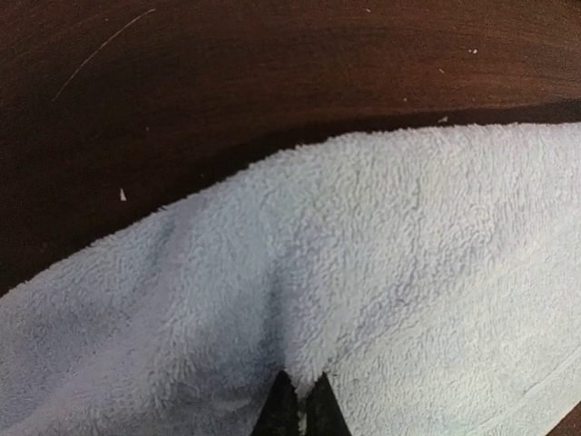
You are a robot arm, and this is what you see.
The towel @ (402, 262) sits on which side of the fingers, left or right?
right
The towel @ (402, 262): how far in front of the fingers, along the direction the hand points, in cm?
1.9
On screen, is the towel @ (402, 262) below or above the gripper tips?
above
